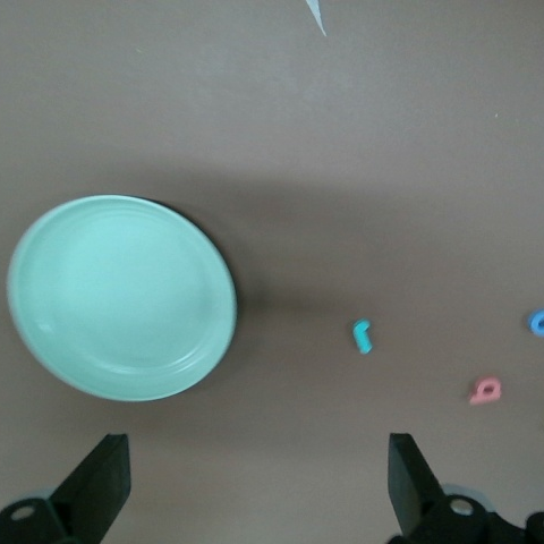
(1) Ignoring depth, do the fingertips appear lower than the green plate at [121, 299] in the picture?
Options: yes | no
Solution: yes
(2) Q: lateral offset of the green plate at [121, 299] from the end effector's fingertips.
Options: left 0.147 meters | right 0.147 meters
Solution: left 0.147 meters
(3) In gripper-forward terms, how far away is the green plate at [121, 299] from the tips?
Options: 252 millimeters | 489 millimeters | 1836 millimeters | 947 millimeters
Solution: 252 millimeters
